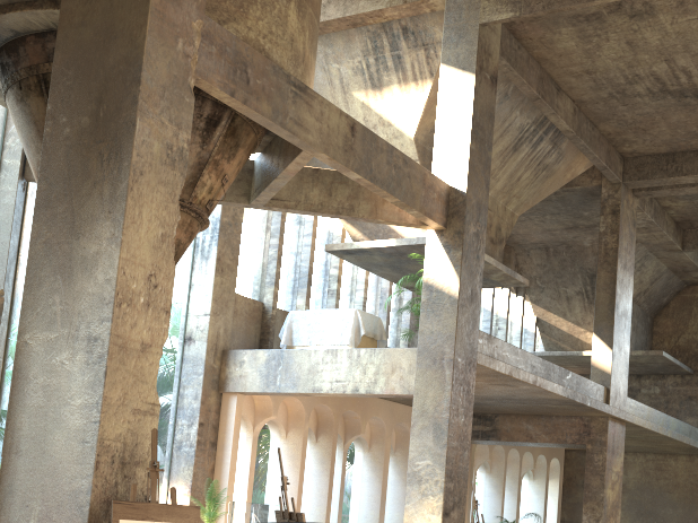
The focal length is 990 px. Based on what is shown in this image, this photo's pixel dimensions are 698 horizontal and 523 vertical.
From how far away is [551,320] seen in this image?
27607 mm

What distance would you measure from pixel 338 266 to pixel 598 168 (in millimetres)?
5694

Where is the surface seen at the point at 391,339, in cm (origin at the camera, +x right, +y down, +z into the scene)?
(272, 501, 6359)

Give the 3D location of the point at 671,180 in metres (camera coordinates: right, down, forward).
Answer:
(6.67, -1.67, 20.55)

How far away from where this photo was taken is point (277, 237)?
18076mm

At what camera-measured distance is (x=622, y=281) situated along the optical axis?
819 inches

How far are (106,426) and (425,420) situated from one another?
22.7ft

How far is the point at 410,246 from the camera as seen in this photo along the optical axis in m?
17.4

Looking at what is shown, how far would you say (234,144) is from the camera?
11.9 meters

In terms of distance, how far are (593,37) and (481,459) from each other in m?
11.8

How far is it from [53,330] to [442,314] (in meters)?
7.04

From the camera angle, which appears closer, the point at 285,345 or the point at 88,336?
the point at 88,336

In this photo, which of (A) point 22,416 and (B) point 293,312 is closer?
(A) point 22,416

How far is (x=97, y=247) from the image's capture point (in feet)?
26.6

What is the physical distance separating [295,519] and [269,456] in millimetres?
47149

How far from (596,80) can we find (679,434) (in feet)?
33.3

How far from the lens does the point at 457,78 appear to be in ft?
49.2

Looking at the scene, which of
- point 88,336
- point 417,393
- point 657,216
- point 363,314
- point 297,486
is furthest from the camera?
point 657,216

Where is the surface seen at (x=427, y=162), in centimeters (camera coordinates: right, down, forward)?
(136, -169, 1741)

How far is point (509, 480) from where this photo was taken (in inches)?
1021

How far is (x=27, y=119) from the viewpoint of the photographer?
1155 centimetres

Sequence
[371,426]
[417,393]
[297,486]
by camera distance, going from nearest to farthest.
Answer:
[417,393] < [297,486] < [371,426]

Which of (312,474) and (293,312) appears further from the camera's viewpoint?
(312,474)
